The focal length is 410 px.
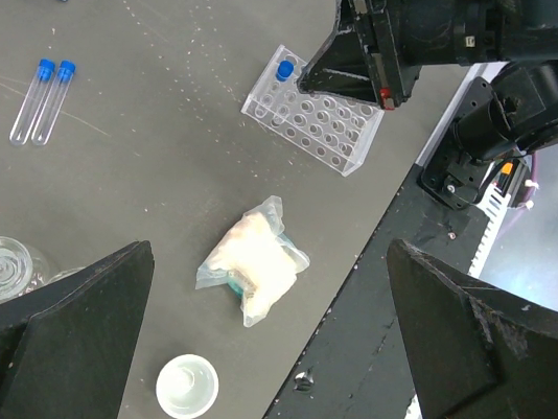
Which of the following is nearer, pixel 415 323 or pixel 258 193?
pixel 415 323

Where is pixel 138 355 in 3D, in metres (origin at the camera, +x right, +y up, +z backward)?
(-0.115, -0.120, -0.332)

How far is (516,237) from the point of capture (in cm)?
50.0

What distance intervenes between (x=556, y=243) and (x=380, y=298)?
0.881ft

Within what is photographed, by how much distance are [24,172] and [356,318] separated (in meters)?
0.329

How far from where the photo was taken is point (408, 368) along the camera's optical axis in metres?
0.404

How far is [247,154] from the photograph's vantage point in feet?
1.352

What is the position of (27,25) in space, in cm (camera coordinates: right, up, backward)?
(-23.8, 17.4, -37.0)

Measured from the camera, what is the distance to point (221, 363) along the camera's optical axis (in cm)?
35.3

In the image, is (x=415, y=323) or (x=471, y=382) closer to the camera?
(x=471, y=382)

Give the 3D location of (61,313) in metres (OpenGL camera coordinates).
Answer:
(-0.046, -0.022, -0.085)

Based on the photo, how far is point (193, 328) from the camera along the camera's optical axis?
1.157ft

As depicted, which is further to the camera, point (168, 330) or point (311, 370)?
point (311, 370)

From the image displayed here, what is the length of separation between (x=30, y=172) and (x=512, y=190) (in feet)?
1.765

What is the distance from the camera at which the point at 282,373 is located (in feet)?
1.206

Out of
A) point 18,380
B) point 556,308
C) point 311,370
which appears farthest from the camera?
point 556,308

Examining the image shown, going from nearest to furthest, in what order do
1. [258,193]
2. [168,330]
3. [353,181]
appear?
[168,330] → [258,193] → [353,181]

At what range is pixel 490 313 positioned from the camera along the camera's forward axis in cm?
8.2

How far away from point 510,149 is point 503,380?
17.93 inches

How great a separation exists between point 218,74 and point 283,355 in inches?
11.32

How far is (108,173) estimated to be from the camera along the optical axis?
1.185ft

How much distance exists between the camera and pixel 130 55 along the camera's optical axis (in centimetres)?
39.7

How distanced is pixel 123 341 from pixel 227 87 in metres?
0.348
